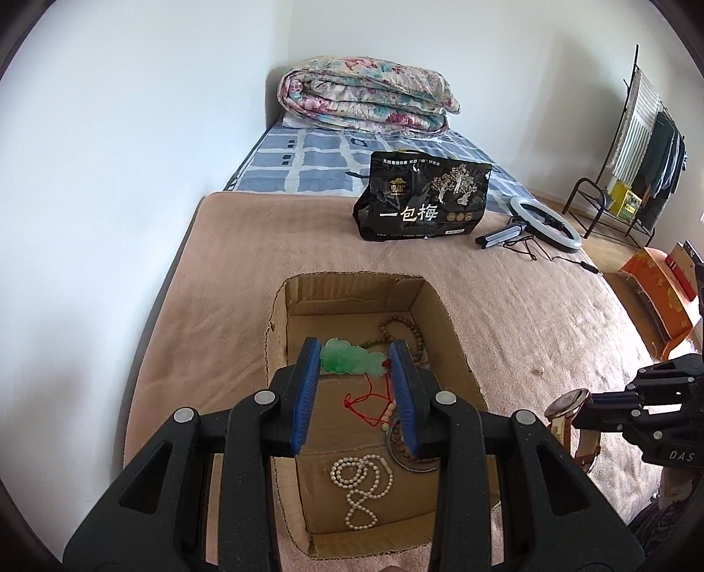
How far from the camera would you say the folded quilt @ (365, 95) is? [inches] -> 34.9in.
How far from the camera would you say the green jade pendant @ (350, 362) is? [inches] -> 4.7in.
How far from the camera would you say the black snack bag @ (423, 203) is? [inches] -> 16.9in.
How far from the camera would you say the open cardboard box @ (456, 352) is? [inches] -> 9.8in.
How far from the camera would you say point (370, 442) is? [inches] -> 8.7in.
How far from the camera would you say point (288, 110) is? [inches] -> 34.3in.
